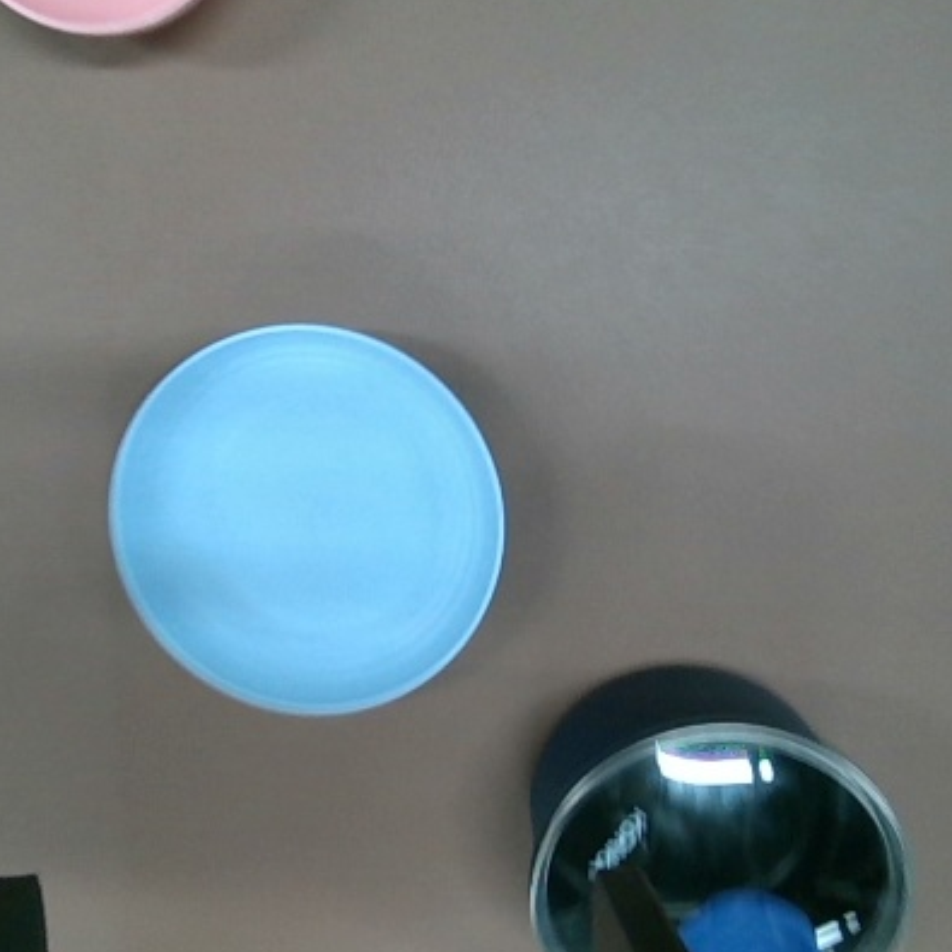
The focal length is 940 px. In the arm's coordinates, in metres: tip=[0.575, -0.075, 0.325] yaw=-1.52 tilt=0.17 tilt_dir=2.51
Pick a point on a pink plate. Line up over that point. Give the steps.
Pink plate: at (104, 3)
Where the gripper would land: (420, 512)
Offset right in the image ≈ -0.142 m
Offset up in the image ≈ 0.238 m
Image right, in the arm's axes = (cos(yaw), sin(yaw)) = (cos(-1.52), sin(-1.52)) = (0.051, -0.999)
Image up, in the arm's axes = (-sin(yaw), cos(yaw)) = (0.999, 0.051)
Move = offset right · image right + offset up · image up = -0.142 · (0.051, -0.999) + 0.238 · (0.999, 0.051) = (0.231, 0.154) m
Target = tip + move = (0.575, -0.075) + (0.231, 0.154) = (0.806, 0.079) m
Length of the move = √(0.231² + 0.154²) = 0.278 m
Lined up before moving (within 0.02 m)? 0.278 ≥ 0.02, so no
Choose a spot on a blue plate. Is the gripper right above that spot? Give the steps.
Blue plate: at (309, 507)
Where the gripper would land: (420, 512)
Offset right in the image ≈ -0.057 m
Offset up in the image ≈ 0.002 m
Image right, in the arm's axes = (cos(yaw), sin(yaw)) = (cos(-1.52), sin(-1.52)) = (0.051, -0.999)
Image up, in the arm's axes = (-sin(yaw), cos(yaw)) = (0.999, 0.051)
Move = offset right · image right + offset up · image up = -0.057 · (0.051, -0.999) + 0.002 · (0.999, 0.051) = (-0.001, 0.057) m
Target = tip + move = (0.575, -0.075) + (-0.001, 0.057) = (0.574, -0.018) m
Length of the move = √((-0.001)² + 0.057²) = 0.057 m
Lined up (within 0.02 m)? 0.057 ≥ 0.02, so no
